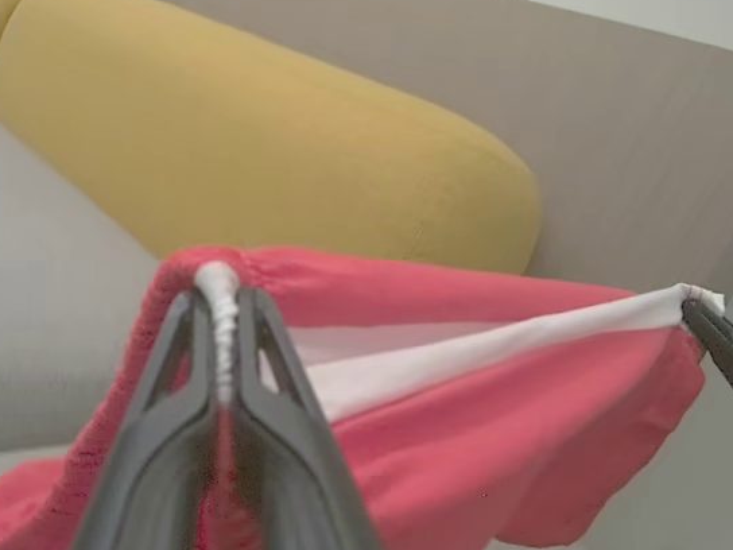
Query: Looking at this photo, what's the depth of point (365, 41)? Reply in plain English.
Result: About 117.6cm.
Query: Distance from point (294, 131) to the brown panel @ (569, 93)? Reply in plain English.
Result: Around 40.5cm, point to point.
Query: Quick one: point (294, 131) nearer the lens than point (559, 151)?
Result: Yep
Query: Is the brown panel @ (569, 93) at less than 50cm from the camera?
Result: Nope
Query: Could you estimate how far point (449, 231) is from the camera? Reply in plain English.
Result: It's about 75.5cm away.
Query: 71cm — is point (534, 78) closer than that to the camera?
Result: Nope
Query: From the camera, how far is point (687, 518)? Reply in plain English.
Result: 108.5cm.
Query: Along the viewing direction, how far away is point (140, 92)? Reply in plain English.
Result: That's 99.0cm.
